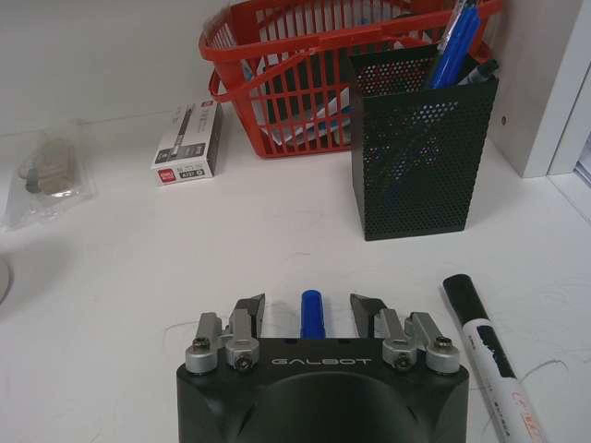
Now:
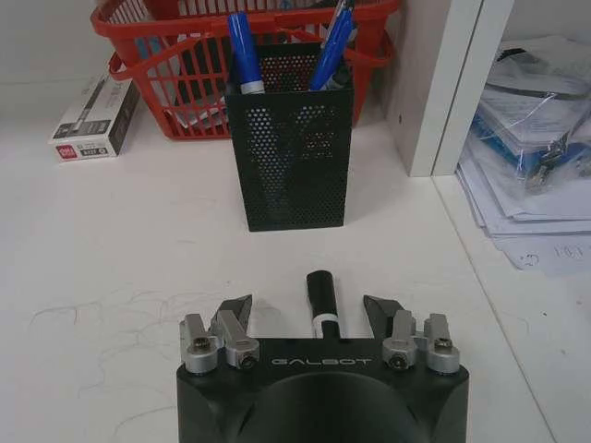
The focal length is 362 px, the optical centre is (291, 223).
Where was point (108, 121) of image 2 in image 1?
[203, 144]
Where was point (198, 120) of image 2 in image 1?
[292, 136]
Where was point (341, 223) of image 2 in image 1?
[462, 228]
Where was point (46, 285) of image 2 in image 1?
[170, 301]
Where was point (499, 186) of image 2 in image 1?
out of view
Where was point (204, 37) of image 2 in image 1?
[308, 53]
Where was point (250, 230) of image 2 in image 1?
[366, 239]
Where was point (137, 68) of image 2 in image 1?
[239, 89]
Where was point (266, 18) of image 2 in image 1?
[373, 28]
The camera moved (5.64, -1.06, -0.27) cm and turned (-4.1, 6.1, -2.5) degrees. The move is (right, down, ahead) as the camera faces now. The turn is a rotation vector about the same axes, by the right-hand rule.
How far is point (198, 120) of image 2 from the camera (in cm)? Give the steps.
Same point in image 1: (292, 136)
Lens distortion: small
Without the rotation = (292, 136) rotated by (4.1, -6.1, 2.5) degrees = (257, 107)
Disparity in x = 257 - 198 = 59 px
Pixels from centre = 257 - 291 = -34 px
Depth = (focal length * move right - pixels from centre * move ahead) / disparity = (362 * 5.64 - (-34) * (-0.27)) / 59 = (2041.68 - 9.18) / 59 = 2032.5 / 59 = 34.4 cm
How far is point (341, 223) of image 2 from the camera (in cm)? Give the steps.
Same point in image 1: (462, 228)
Lens distortion: small
Without the rotation = (462, 228) rotated by (4.1, -6.1, 2.5) degrees = (417, 209)
Disparity in x = 417 - 341 = 76 px
Pixels from centre = 417 - 291 = 126 px
Depth = (focal length * move right - pixels from centre * move ahead) / disparity = (362 * 5.64 - 126 * (-0.27)) / 76 = (2041.68 - (-34.02)) / 76 = 2075.7 / 76 = 27.3 cm
